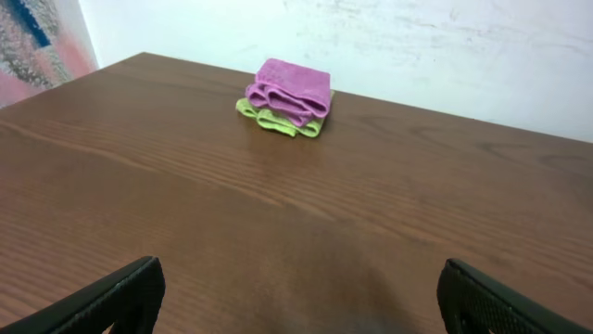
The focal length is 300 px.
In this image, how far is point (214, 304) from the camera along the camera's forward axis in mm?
244

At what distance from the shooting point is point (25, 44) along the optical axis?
0.65m

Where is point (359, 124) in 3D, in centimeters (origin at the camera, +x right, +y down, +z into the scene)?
(10.3, -7.1, 50.8)

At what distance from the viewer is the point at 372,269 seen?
284 millimetres

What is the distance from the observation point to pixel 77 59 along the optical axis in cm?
76.8

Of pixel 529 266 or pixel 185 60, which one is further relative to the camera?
pixel 185 60

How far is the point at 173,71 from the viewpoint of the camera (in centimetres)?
61.3

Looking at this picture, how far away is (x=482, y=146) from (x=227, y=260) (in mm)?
440

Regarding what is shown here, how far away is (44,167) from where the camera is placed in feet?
1.16

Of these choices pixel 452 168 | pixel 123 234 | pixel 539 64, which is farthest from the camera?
pixel 539 64

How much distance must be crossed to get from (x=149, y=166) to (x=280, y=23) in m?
0.41

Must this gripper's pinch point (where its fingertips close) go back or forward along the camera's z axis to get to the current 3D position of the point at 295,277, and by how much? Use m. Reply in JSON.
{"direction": "forward", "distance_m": 0.175}

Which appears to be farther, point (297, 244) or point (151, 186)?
point (151, 186)

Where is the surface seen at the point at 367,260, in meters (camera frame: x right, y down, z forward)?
(0.067, 0.090, 0.292)

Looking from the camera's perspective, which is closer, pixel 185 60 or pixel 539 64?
pixel 539 64

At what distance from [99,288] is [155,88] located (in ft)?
1.79

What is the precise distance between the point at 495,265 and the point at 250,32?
599 millimetres

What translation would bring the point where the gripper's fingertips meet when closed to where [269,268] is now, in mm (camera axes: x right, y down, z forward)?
(-26, 59, 179)

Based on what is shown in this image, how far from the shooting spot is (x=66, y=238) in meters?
0.28

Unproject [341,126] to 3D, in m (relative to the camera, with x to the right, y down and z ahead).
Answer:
(0.070, -0.067, 0.496)

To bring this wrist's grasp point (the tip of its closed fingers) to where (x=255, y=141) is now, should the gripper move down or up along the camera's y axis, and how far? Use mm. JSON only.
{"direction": "up", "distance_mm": 71}

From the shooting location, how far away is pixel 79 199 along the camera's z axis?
318 millimetres

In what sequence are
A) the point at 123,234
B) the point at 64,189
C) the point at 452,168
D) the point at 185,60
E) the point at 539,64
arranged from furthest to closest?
the point at 185,60, the point at 539,64, the point at 452,168, the point at 64,189, the point at 123,234

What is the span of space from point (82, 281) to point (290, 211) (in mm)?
197

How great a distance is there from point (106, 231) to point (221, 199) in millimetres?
115

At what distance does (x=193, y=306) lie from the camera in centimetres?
24.1

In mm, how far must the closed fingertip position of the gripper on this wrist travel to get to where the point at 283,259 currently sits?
197
